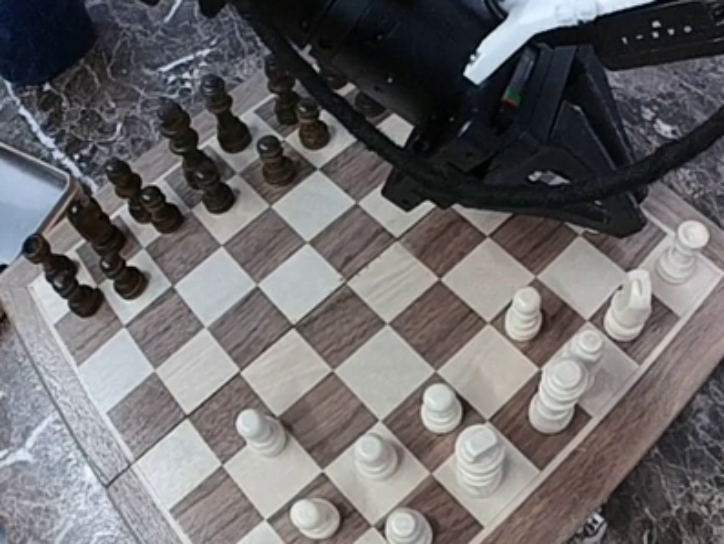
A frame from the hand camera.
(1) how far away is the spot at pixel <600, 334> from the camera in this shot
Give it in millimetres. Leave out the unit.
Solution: 249
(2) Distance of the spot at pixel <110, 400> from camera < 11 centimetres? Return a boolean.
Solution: false
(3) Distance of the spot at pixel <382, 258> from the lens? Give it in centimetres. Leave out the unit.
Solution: 28.2
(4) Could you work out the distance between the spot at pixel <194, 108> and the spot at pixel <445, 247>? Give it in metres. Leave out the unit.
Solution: 0.198
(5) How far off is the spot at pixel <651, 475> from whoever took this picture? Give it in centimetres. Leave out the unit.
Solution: 24.6
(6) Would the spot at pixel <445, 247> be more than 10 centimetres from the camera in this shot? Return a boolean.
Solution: true
